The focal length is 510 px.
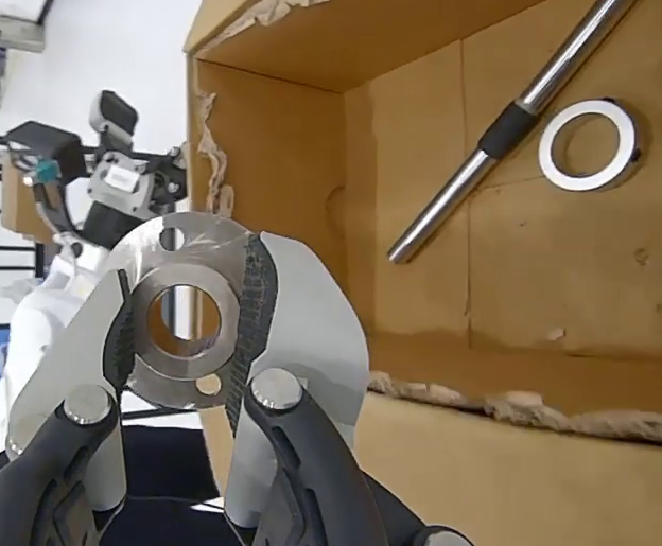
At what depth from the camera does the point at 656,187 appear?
30.6 centimetres

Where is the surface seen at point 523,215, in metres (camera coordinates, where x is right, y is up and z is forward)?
(0.117, 0.037, 0.355)

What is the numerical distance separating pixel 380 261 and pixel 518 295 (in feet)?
0.388

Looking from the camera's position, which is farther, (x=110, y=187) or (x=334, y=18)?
(x=110, y=187)

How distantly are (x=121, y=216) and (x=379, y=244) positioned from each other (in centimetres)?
24.2

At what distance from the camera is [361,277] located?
46.1 centimetres

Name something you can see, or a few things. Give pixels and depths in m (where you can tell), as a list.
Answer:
- rod (524, 109): 0.343 m
- round metal flange (181, 331)

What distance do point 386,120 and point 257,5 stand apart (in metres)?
0.154

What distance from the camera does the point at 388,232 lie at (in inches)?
17.18

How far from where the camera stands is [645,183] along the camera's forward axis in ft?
1.015

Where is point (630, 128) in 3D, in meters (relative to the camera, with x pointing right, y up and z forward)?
(0.156, 0.077, 0.303)

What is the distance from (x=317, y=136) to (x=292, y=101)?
38 millimetres

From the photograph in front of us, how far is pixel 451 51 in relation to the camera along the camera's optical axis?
15.17 inches

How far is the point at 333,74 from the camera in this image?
0.420m

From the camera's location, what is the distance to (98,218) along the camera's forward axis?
1.480 feet

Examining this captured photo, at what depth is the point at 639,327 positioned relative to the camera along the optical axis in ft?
1.028
